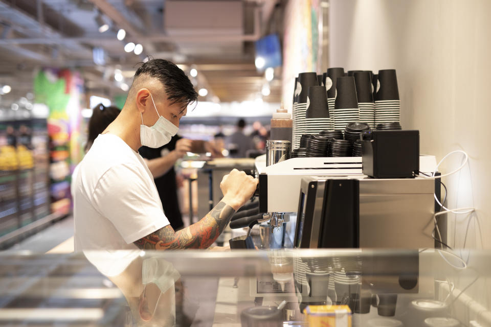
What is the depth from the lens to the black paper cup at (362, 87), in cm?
209.6
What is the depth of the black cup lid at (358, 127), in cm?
172.1
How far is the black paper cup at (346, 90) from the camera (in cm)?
199.1
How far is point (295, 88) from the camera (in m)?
2.33
